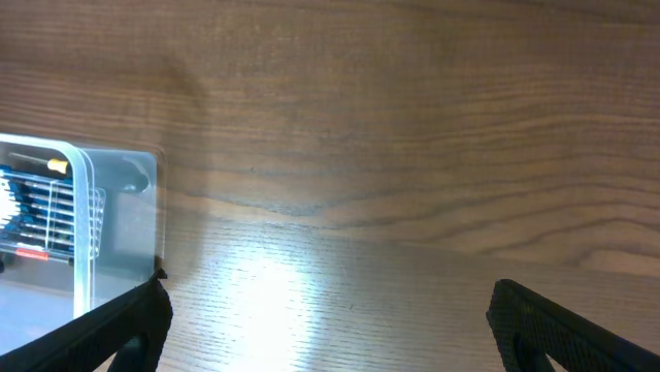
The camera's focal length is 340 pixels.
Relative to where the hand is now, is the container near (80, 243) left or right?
left
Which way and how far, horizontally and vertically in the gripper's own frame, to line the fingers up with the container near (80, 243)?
16.9 centimeters to the left, 6.0 centimeters down
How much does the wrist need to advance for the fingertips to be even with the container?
11.6 centimeters
